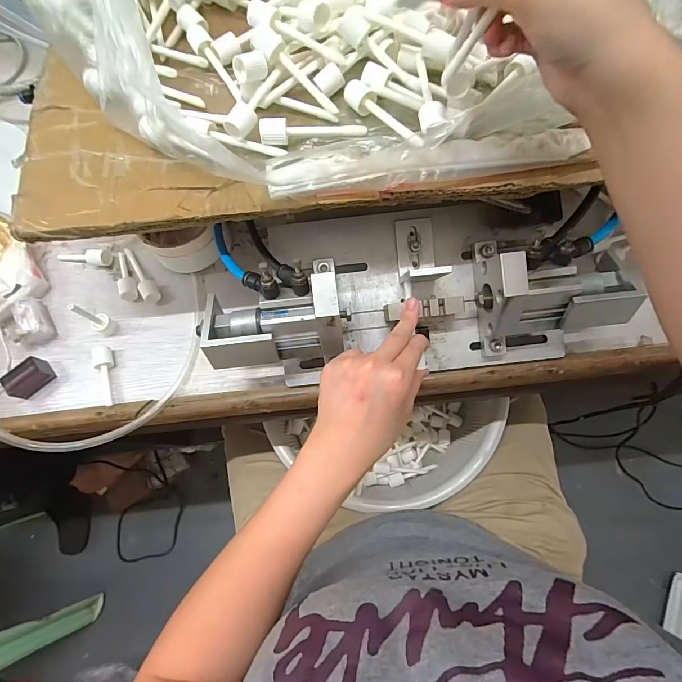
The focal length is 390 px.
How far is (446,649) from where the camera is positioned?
0.653 feet

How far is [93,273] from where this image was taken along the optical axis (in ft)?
1.485

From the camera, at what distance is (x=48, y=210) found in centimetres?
31.3

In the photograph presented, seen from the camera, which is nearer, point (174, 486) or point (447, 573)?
point (447, 573)

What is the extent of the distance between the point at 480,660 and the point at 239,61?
0.410 meters

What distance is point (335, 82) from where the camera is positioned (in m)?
0.309

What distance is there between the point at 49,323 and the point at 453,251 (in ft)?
1.439

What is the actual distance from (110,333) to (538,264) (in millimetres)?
441

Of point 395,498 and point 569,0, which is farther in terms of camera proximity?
point 395,498

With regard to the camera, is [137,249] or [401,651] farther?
[137,249]

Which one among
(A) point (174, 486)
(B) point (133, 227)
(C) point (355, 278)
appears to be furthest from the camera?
(A) point (174, 486)

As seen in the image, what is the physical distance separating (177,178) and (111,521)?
1056mm

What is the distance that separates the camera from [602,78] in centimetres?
19.7

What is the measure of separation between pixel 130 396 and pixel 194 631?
239 mm

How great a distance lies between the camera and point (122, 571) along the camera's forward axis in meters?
1.012

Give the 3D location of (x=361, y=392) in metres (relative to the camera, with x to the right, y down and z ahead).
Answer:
(0.015, 0.038, 0.286)

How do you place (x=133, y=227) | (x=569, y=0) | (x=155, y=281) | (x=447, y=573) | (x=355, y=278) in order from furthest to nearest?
(x=155, y=281), (x=355, y=278), (x=133, y=227), (x=447, y=573), (x=569, y=0)

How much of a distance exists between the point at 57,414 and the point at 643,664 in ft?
1.627

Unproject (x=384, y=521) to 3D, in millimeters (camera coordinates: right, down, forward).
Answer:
(48, 201, 434)

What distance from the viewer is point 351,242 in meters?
0.385

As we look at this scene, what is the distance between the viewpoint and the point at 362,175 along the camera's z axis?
28.4 centimetres

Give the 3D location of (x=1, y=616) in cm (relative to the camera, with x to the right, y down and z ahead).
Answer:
(-84.7, 68.8, 97.0)

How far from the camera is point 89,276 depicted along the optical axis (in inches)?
17.80
